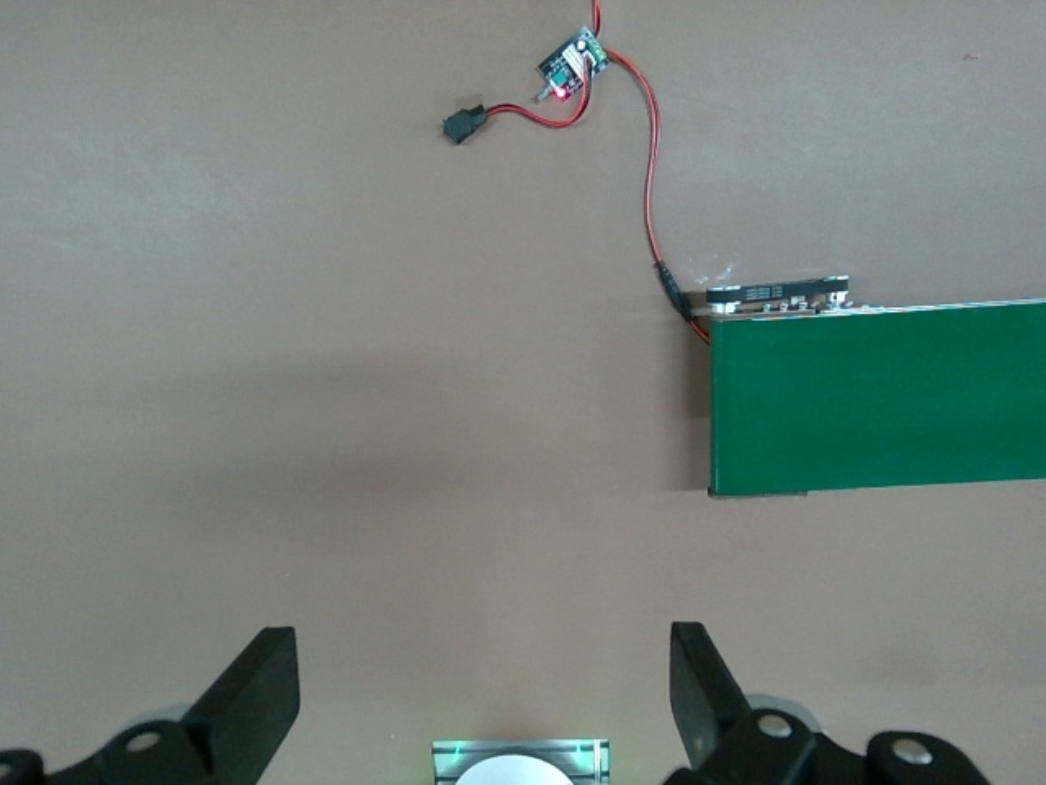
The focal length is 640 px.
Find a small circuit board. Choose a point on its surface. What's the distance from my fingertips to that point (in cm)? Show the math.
Where the fingertips would meet: at (488, 639), depth ≈ 16.4 cm
Small circuit board: at (564, 69), depth ≈ 52.0 cm
Forward = object depth - fingertip depth = 52.0 - 16.4 = 35.6 cm
Right of the fingertips ≈ 4.1 cm
Down from the fingertips ≈ -33.5 cm
Total distance = √(forward² + right² + down²) = √(35.6² + 4.1² + (-33.5)²) = 49.1 cm
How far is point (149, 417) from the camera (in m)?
0.61
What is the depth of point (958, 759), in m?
0.09
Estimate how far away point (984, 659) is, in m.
0.65
